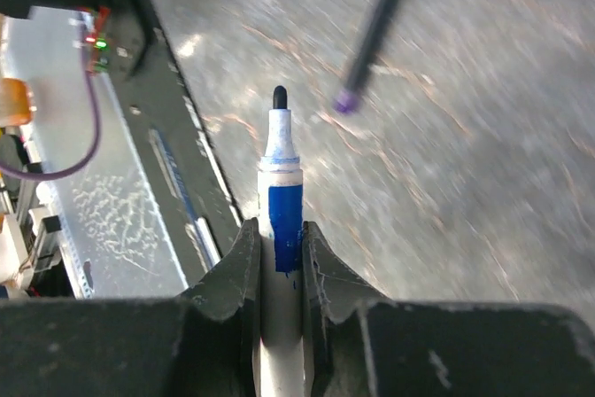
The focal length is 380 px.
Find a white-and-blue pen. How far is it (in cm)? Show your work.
Position in the image: (279, 175)
Edge pixels: (262, 241), (301, 241)
Span in the image = 301 − 262 = 39 px
True span ≈ 1.2 cm
Depth = focal length × true span / span in the image = 380 × 1.2 / 39 = 11.7 cm
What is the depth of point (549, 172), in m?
0.144
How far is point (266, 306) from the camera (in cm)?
11.5
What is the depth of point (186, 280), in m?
0.370
